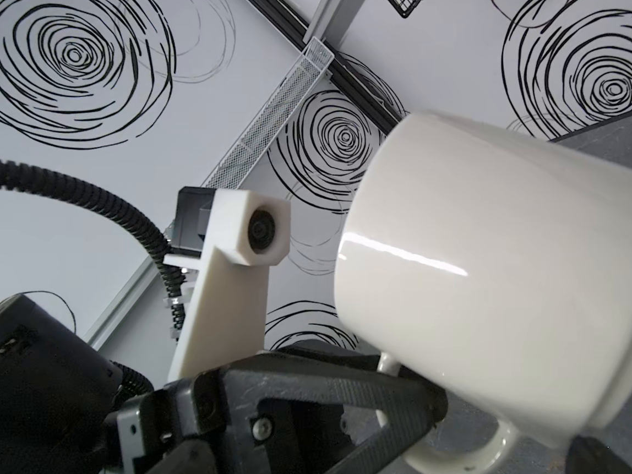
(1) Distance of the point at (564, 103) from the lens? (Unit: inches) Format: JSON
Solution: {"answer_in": 21.4}
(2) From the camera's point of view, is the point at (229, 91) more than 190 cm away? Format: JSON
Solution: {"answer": false}
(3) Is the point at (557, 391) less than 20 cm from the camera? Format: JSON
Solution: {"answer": true}
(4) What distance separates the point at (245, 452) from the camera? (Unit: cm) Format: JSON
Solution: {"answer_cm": 14.3}
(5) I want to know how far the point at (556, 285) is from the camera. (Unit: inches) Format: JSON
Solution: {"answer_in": 3.0}
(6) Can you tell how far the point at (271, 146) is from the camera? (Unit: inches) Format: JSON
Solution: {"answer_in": 31.4}
